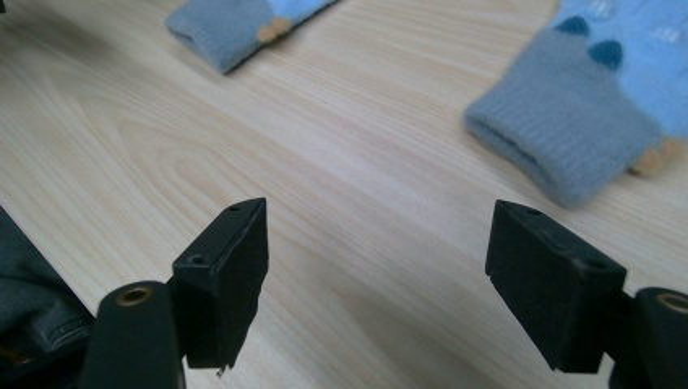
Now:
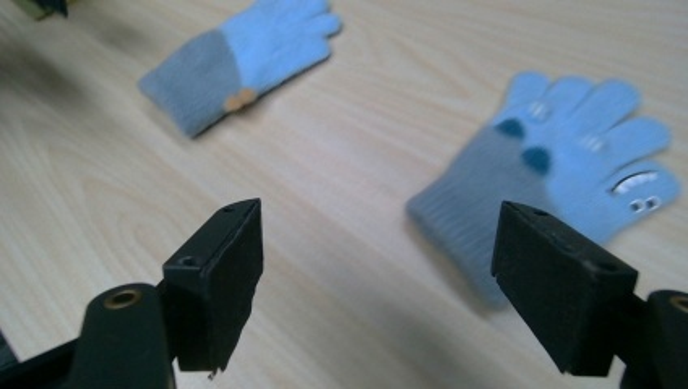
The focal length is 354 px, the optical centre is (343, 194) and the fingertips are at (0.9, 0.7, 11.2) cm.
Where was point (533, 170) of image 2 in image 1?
[603, 66]
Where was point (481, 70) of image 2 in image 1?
out of view
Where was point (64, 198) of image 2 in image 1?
[100, 141]
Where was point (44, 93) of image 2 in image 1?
[68, 47]
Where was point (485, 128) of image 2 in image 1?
[545, 30]
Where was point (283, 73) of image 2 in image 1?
[315, 3]
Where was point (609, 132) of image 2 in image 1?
[684, 23]
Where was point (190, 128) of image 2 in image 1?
[225, 61]
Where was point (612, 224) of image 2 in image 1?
out of view
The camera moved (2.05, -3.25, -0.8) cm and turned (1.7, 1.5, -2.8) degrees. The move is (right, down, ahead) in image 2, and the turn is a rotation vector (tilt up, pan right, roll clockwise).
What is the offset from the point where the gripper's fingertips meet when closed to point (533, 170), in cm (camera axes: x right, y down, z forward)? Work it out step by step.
Match in image 1: (603, 66)
Lens distortion: small
With the camera's turn undone = (603, 66) rotated by (-1.7, -1.5, 2.8) degrees = (592, 92)
Disparity in y = 92 − 170 = -78 px
Pixels from centre = 92 − 194 = -102 px
Depth = (focal length × move down − pixels from centre × move ahead) / disparity = (354 × (-3.25) − (-102) × (-0.8)) / (-78) = (-1150.5 − 81.6) / (-78) = -1232.1 / (-78) = 15.8 cm
Right of the camera = (x − centre x) × depth / focal length = (533 − 343) × 15.8 / 354 = 8.5 cm
Down from the camera = (y − centre y) × depth / focal length = (170 − 194) × 15.8 / 354 = -1.1 cm
From the fingertips = (right, down, depth) − fingertips = (8.5, -1.1, 15.8) − (0.9, 0.7, 11.2) = (7.6, -1.8, 4.6) cm
If I closed now, would that point be between the fingertips? no
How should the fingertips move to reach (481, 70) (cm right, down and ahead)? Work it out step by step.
Match in image 1: out of view, so can't triangulate
Depth ≈ 20.5 cm
Right of the camera = (x − centre x) × depth / focal length = (481 − 343) × 20.5 / 354 = 8.0 cm
Down from the camera = (y − centre y) × depth / focal length = (70 − 194) × 20.5 / 354 = -7.2 cm
From the fingertips = (right, down, depth) − fingertips = (8.0, -7.2, 20.5) − (0.9, 0.7, 11.2) = (7.1, -7.9, 9.3) cm
If I closed now, would that point be between the fingertips? no
